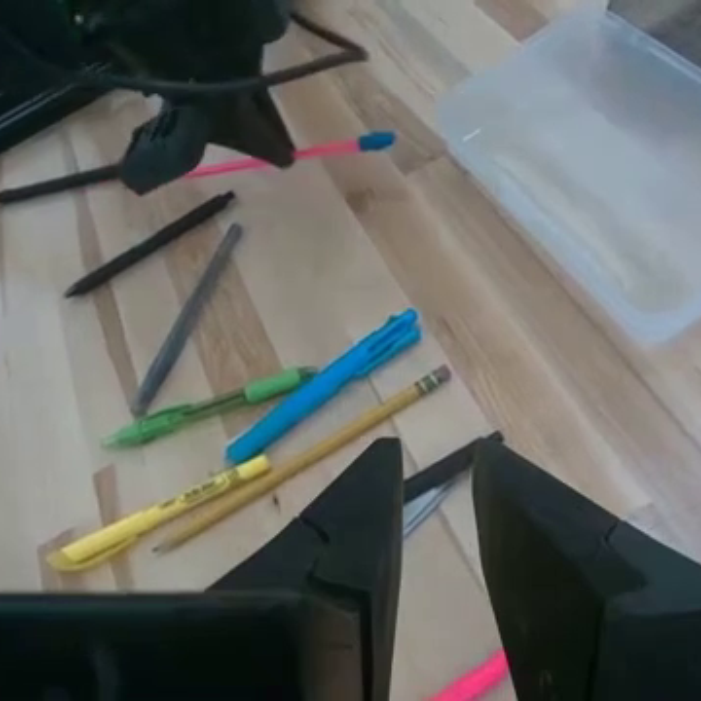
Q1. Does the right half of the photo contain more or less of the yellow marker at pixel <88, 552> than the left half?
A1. less

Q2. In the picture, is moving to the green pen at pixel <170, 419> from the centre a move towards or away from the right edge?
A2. away from

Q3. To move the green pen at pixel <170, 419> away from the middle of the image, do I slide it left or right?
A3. left

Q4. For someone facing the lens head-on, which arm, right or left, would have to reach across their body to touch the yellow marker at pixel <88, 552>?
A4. left

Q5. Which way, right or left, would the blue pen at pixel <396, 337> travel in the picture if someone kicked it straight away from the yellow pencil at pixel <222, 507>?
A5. right

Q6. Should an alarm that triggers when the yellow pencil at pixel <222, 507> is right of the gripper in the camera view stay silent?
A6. yes

